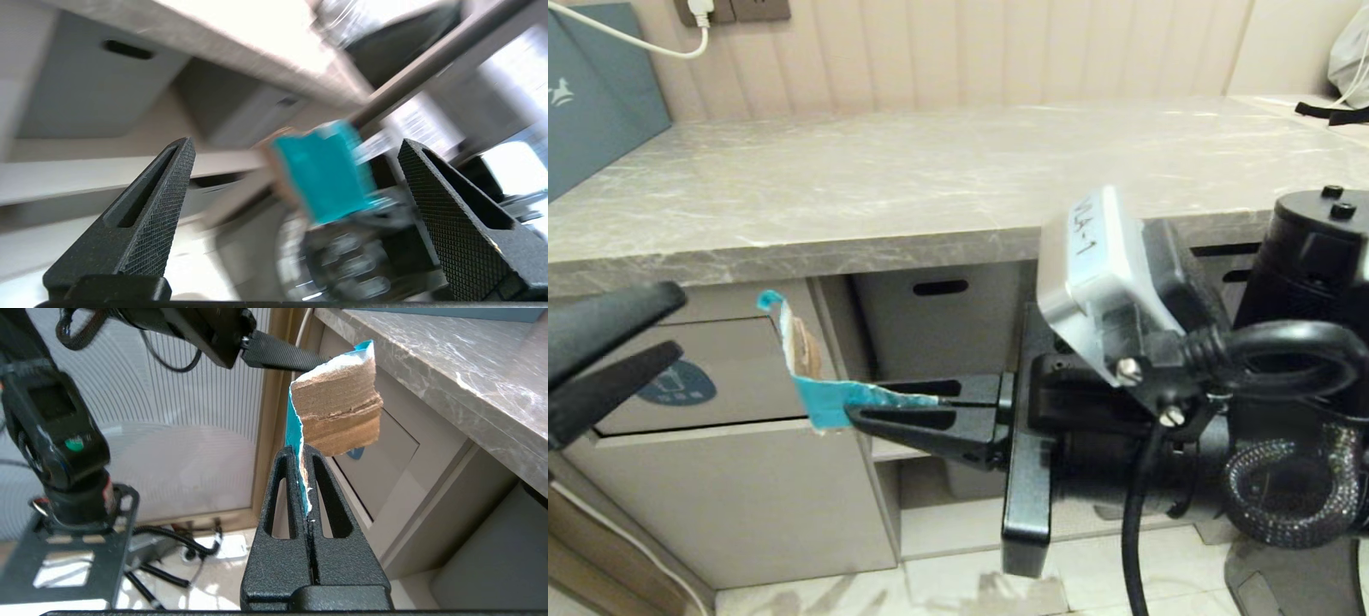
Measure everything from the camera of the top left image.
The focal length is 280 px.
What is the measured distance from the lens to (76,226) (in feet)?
2.76

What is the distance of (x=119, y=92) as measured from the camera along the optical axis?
499 mm

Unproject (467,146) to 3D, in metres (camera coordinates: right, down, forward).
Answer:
(0.467, -0.024, 0.662)

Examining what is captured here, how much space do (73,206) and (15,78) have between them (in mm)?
605

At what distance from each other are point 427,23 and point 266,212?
0.77 m

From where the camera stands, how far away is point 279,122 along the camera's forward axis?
918 mm

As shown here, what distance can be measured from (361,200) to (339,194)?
14mm

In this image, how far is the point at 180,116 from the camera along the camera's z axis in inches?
33.95

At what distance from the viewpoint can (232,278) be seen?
1.11m

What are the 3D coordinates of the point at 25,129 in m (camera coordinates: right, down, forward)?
(-0.414, -0.044, 0.460)

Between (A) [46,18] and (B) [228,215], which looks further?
(B) [228,215]

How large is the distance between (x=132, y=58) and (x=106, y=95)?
9.4cm

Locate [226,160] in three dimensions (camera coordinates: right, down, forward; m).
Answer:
(-0.151, 0.010, 0.899)

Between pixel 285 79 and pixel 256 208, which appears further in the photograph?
pixel 256 208

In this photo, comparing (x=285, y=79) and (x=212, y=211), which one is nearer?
(x=285, y=79)

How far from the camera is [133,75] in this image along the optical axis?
48.5 centimetres

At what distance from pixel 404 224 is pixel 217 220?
98.9cm

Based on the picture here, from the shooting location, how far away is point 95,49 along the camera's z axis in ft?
1.32

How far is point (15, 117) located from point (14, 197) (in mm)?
211

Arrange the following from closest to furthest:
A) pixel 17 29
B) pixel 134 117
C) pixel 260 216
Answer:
pixel 17 29 < pixel 134 117 < pixel 260 216

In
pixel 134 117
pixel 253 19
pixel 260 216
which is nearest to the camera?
pixel 253 19

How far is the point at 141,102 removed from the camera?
55.7 cm

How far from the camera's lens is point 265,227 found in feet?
3.32
